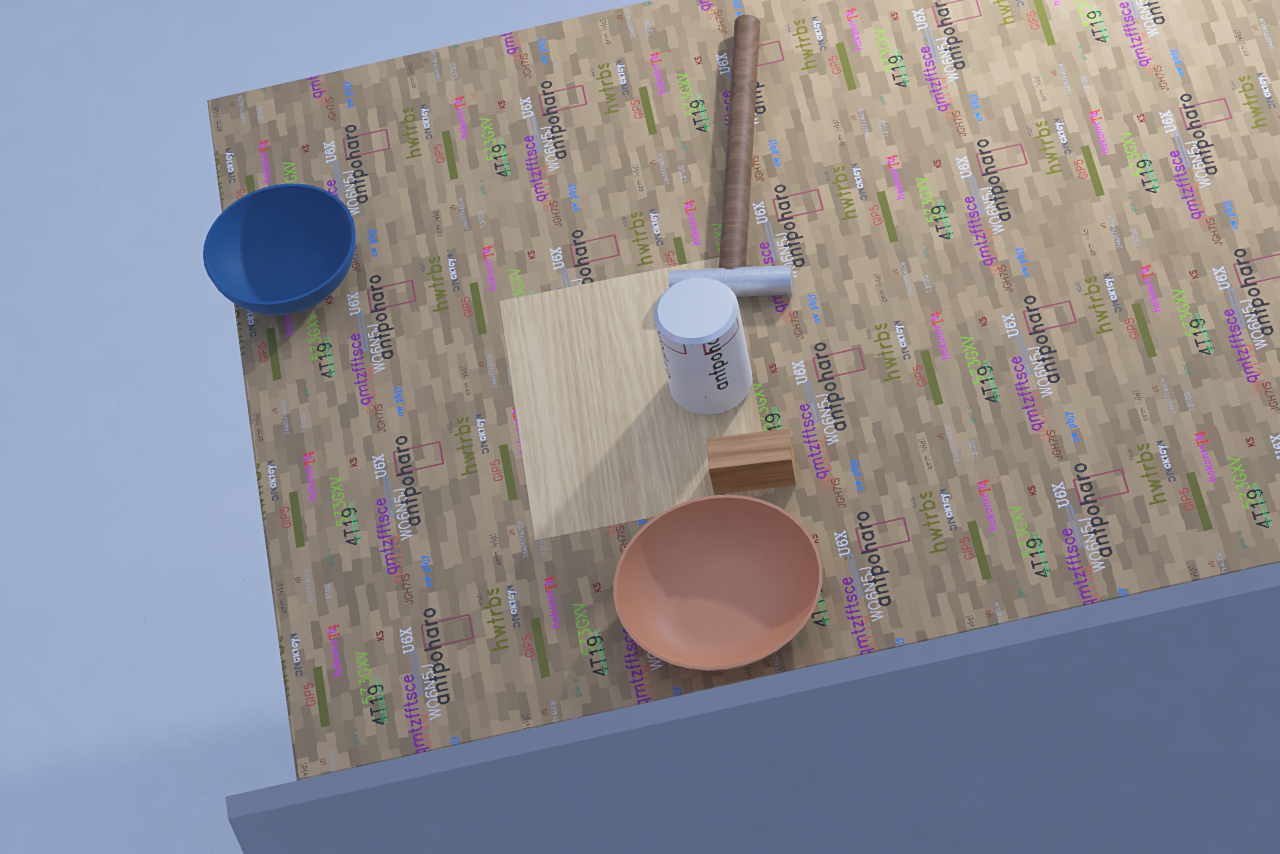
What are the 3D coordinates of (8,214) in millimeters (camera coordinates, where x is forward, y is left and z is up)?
(4781, 791, 266)

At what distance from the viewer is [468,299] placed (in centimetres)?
349.2

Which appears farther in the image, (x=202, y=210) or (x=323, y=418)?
(x=202, y=210)

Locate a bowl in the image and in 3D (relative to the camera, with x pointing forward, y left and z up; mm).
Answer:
(718, 582), at (3260, -67, -133)

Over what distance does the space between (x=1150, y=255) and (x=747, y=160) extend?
1.259 ft

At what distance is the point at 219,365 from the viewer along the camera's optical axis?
458.5 cm

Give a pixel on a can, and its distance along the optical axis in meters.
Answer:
(703, 346), 3.290 meters

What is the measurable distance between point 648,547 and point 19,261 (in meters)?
1.69

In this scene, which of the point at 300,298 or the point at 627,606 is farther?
the point at 300,298

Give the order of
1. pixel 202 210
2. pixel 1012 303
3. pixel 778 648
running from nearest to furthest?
1. pixel 778 648
2. pixel 1012 303
3. pixel 202 210

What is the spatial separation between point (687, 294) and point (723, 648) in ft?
1.04

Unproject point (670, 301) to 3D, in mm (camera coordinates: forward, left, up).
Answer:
(3314, -26, 109)

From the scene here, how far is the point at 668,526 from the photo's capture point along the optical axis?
3268 millimetres

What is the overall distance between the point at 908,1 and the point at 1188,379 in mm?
528

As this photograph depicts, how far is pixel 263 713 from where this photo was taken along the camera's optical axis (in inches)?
168.26

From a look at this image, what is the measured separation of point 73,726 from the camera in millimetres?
4301

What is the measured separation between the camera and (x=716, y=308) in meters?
3.30

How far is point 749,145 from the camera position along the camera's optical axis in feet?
11.57

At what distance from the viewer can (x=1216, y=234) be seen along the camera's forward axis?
11.195ft
